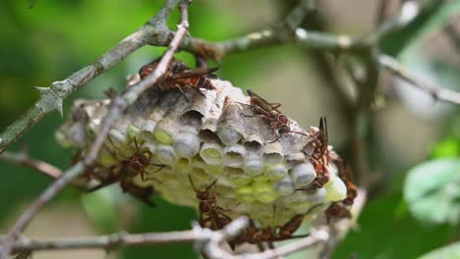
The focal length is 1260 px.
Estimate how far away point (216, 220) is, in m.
0.345
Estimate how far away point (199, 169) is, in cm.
33.4
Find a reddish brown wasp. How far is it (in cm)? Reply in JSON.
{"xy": [180, 76], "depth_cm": 33.0}
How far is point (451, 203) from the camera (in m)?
0.399
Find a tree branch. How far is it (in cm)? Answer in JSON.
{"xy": [142, 238], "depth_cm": 27.1}
